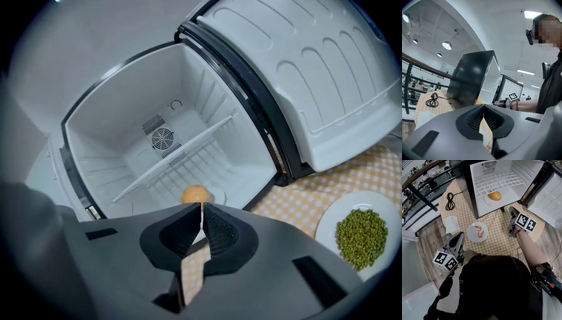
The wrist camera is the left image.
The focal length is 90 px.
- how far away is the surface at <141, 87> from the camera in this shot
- 21 centimetres.
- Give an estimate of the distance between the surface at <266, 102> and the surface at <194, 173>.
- 33 centimetres.
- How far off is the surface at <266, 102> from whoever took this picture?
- 13 centimetres.
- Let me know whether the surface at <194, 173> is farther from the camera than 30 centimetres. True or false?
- True.
